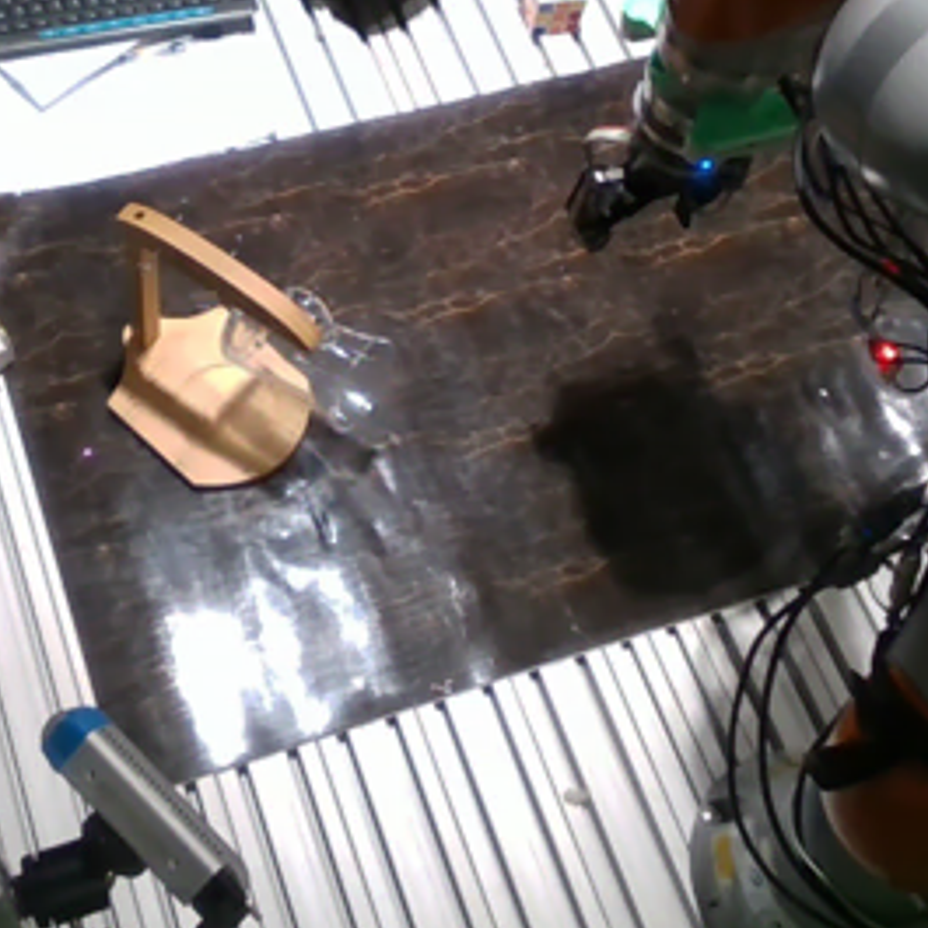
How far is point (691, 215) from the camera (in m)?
1.33
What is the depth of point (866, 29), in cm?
86.2
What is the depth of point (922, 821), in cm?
92.8
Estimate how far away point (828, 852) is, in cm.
98.4
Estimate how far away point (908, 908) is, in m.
0.97
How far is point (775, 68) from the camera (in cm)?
107.7
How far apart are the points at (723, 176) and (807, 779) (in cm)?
52.3
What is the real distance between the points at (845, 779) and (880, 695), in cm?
5.9
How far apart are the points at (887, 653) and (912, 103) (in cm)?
32.9
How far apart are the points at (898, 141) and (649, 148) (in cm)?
36.8
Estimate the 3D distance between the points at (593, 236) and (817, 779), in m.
0.50
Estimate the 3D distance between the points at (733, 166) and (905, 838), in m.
0.56
